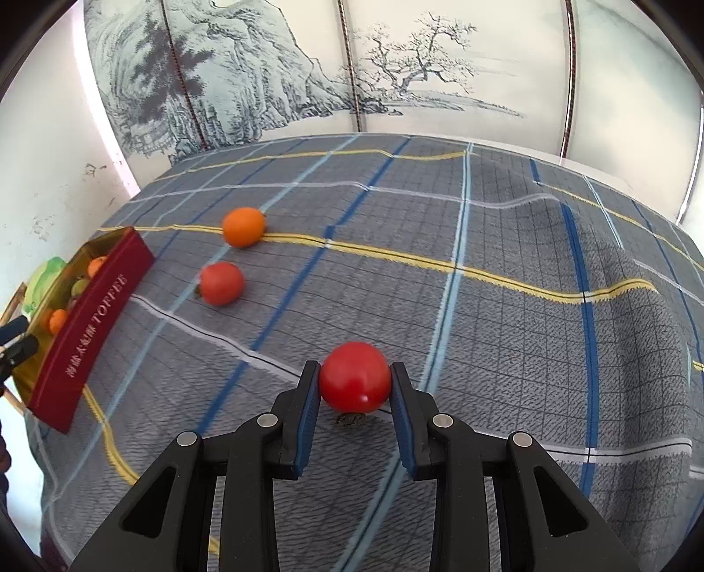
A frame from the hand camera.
the red tomato how wide
=> 3.0 cm
Taking depth into account, what's the distance between the orange at (243, 227) and the red tomato at (354, 383)?
=> 17.5 cm
Does the red tomato or the orange sit farther from the camera?
=> the orange
